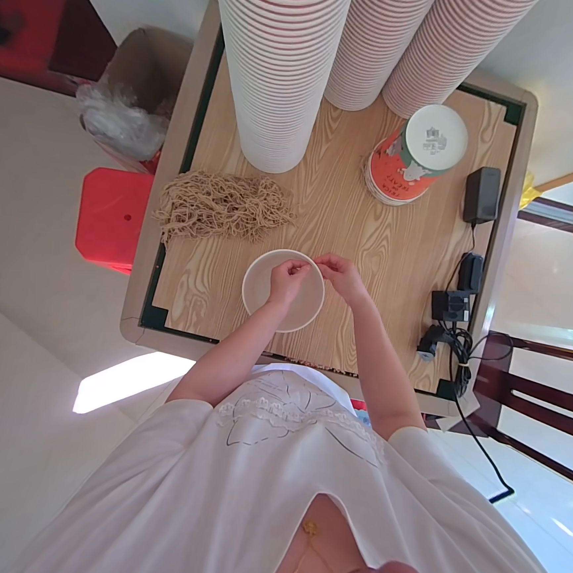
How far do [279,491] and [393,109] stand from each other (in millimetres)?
826

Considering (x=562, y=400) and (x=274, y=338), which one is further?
(x=562, y=400)

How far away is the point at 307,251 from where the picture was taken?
647 millimetres

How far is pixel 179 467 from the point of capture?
22.5 centimetres

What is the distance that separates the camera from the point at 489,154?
2.256 ft

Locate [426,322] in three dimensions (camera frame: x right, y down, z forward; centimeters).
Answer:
(37.1, 9.4, 67.3)

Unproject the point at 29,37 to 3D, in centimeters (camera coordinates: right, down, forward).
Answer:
(-135.8, -131.8, 134.8)

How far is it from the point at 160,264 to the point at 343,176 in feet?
1.65

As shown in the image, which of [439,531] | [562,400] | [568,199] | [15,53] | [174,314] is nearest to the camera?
[439,531]

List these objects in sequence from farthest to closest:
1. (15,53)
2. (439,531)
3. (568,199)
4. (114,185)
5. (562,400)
(568,199), (15,53), (562,400), (114,185), (439,531)

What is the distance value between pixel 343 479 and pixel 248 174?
61.6 centimetres

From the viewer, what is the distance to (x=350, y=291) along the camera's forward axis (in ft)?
1.57

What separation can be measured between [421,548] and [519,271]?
226.6 centimetres

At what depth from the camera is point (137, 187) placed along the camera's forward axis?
2.799ft

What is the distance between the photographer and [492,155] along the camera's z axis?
68.7 centimetres

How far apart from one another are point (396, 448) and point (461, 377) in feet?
1.46

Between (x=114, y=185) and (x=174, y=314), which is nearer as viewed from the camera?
(x=174, y=314)

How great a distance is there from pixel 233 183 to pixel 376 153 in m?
0.34

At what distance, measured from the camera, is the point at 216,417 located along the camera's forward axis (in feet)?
1.02

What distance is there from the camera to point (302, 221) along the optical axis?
646mm

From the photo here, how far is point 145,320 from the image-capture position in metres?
0.62

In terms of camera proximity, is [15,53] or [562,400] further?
[15,53]

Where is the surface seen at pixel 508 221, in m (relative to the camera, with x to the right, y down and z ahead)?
(0.599, -0.175, 0.689)
